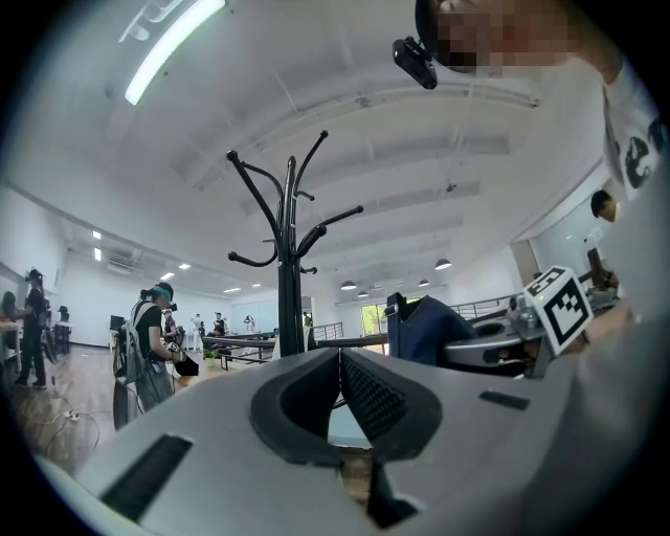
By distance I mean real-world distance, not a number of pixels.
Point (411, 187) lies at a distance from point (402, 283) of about 4.24 meters.
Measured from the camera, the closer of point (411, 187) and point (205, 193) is point (205, 193).
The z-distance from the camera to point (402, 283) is 6.30 meters.
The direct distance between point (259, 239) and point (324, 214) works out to 1.71 meters.
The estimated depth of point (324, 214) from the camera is 3.63 meters.
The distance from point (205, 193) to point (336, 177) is 2.47 meters.
